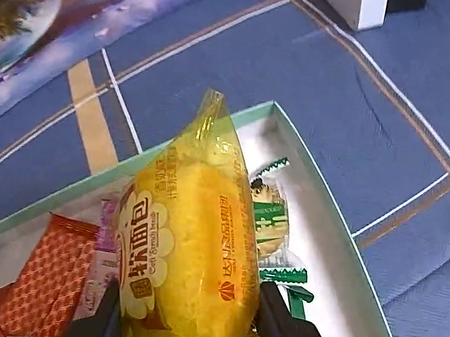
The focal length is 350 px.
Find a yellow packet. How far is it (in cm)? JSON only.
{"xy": [183, 216], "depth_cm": 10.0}
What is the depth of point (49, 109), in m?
0.34
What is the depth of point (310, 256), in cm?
20.3
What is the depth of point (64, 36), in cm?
32.6
